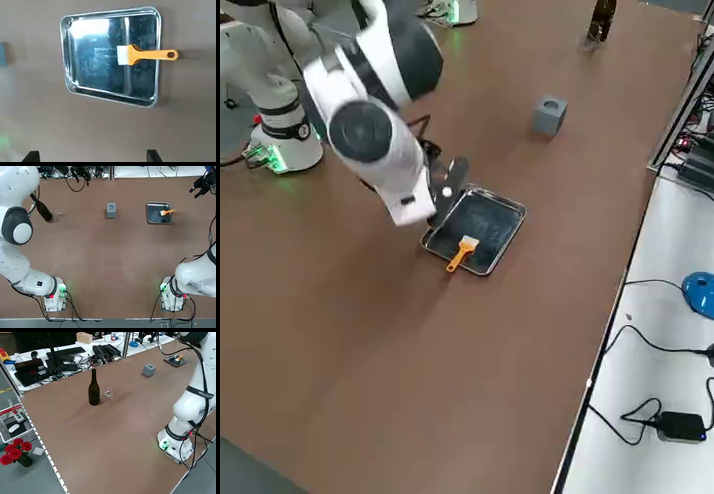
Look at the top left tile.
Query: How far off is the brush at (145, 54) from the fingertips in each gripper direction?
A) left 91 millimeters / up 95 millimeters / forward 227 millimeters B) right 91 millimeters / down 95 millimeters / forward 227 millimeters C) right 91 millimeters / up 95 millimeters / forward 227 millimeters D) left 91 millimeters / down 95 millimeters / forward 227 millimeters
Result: C
